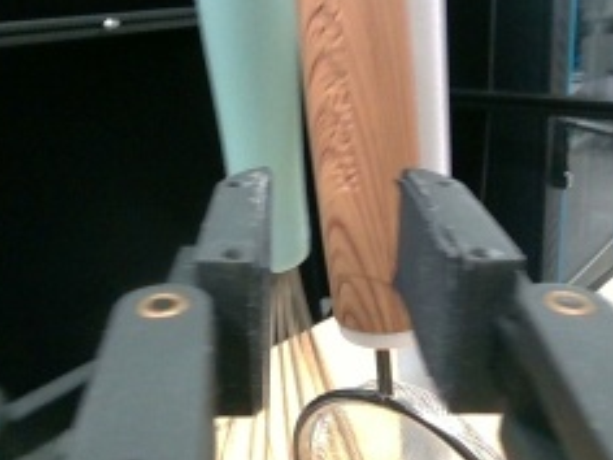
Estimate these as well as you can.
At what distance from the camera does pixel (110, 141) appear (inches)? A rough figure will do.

roughly 45 inches

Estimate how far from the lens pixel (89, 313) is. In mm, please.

roughly 1231 millimetres

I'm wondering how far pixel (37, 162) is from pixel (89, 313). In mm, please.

roughly 348 millimetres

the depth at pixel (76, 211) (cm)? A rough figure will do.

roughly 116 centimetres

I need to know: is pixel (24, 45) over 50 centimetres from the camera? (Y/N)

Y

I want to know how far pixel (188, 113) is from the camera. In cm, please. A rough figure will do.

roughly 124 centimetres

